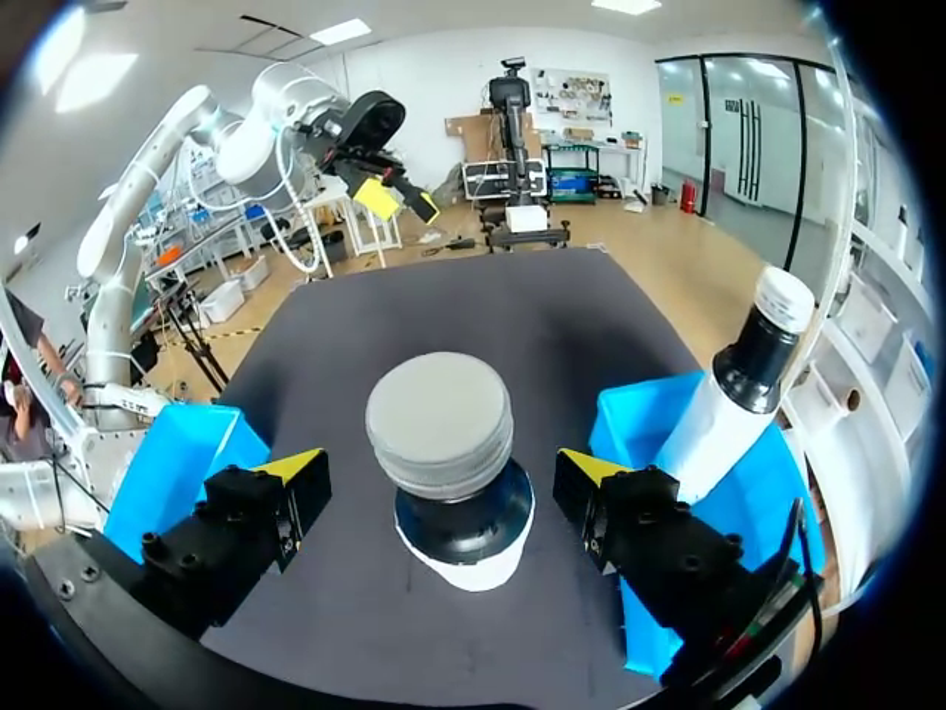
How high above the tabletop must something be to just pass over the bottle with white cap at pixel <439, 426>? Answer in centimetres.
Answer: It reaches 19.5 cm.
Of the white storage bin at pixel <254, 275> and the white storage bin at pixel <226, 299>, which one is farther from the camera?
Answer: The white storage bin at pixel <254, 275>, it's more distant.
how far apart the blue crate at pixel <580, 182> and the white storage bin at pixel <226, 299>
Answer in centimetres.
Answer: It's about 402.9 cm.
